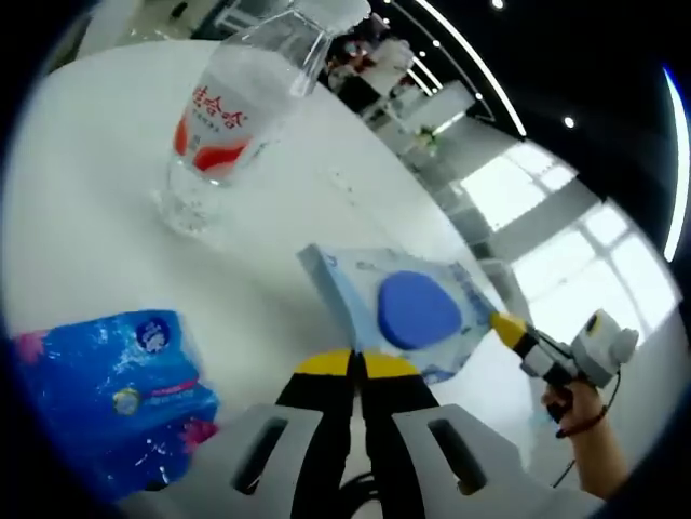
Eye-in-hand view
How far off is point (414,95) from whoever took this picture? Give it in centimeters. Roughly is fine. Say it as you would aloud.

four hundred twenty-eight centimetres

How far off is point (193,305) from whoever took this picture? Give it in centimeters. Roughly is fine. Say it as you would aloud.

eleven centimetres

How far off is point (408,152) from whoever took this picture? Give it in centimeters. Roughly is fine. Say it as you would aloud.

two hundred eighty-one centimetres

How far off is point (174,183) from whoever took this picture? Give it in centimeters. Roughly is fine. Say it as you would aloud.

ten centimetres

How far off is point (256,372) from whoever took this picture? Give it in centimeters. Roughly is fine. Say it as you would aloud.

twelve centimetres

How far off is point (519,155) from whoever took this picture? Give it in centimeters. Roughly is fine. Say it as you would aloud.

three hundred eleven centimetres

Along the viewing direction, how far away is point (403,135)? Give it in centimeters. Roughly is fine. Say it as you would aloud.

two hundred fifty-nine centimetres

